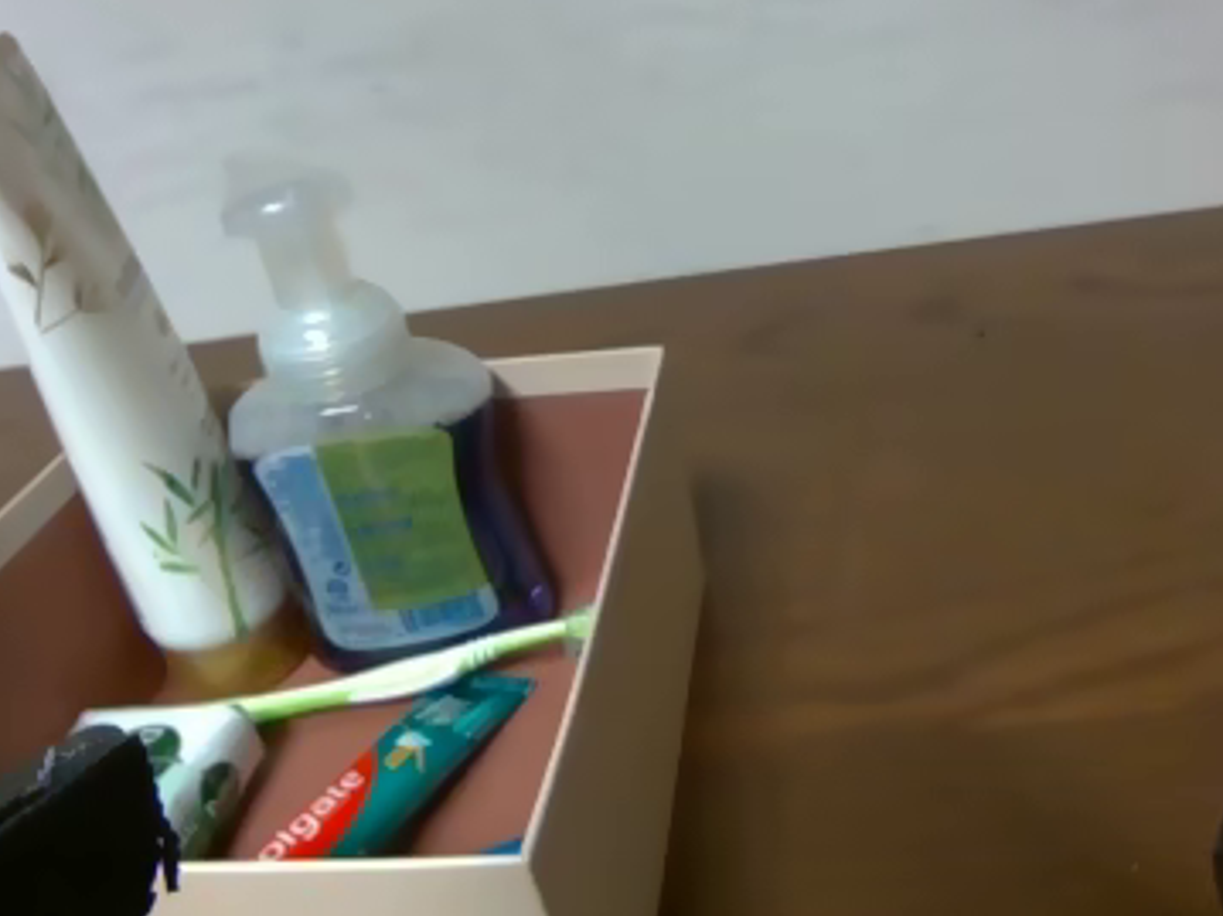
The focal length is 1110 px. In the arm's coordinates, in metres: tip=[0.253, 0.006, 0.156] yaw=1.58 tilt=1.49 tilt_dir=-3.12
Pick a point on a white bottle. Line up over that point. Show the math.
White bottle: at (182, 522)
Going straight down, the gripper lands: below the image
Gap right in the image ≈ -0.164 m
Gap up in the image ≈ 0.204 m
Image right, in the arm's axes = (cos(yaw), sin(yaw)) = (cos(1.58), sin(1.58)) = (-0.009, 1.000)
Image up, in the arm's axes = (-sin(yaw), cos(yaw)) = (-1.000, -0.009)
Move = gap right * image right + gap up * image up = -0.164 * (-0.009, 1.000) + 0.204 * (-1.000, -0.009) = (-0.203, -0.166) m
New position = tip + move = (0.253, 0.006) + (-0.203, -0.166) = (0.050, -0.160) m
Distance to move = sqrt((-0.203)^2 + (-0.166)^2) = 0.262 m
Lined up already (within 0.02 m)? 0.262 >= 0.02, so no
